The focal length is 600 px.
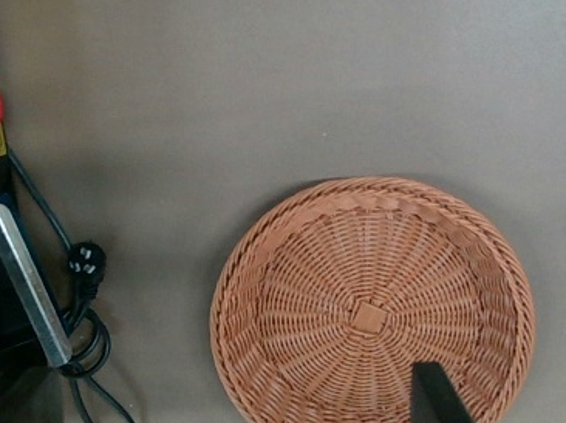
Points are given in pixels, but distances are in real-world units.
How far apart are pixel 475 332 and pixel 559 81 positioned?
25.0cm

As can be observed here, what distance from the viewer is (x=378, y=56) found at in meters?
0.534

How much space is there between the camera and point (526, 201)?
0.556 metres

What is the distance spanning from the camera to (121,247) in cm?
60.3

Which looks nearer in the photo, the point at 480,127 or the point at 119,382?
the point at 480,127

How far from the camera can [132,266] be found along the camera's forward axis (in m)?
0.607

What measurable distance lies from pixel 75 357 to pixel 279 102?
32.6 cm

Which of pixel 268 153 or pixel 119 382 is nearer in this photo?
pixel 268 153

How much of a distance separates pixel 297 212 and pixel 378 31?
7.01 inches

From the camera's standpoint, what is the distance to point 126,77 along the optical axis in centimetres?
56.0

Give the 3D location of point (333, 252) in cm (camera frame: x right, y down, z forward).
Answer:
(4.8, 3.8, 56.9)

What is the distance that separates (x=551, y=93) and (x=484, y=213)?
0.126 metres

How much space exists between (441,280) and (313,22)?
0.880ft

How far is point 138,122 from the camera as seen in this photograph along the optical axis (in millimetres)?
569

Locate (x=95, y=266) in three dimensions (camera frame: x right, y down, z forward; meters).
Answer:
(-0.180, 0.052, 0.589)

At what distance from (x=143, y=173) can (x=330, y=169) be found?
0.179 metres

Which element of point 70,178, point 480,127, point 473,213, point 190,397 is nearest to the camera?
point 473,213

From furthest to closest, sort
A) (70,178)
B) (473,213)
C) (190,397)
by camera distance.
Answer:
(190,397) > (70,178) > (473,213)

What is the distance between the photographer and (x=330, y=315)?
587mm

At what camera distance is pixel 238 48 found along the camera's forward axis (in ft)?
1.783

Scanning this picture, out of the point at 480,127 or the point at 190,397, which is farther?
the point at 190,397

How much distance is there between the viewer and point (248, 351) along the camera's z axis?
1.935 ft

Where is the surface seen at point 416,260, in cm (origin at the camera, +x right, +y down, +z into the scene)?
(12.6, 4.5, 56.2)
